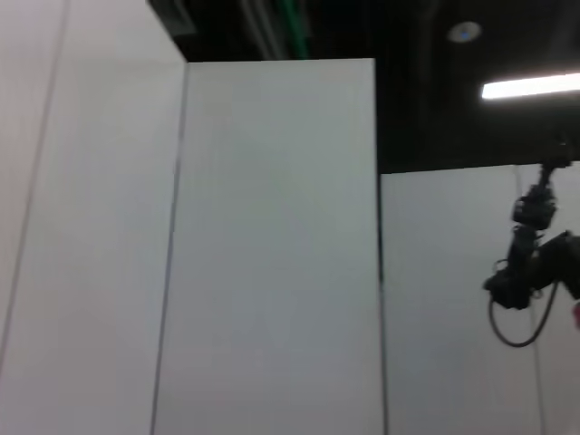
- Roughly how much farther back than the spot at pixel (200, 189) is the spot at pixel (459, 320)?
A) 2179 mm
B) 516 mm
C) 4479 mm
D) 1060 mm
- B
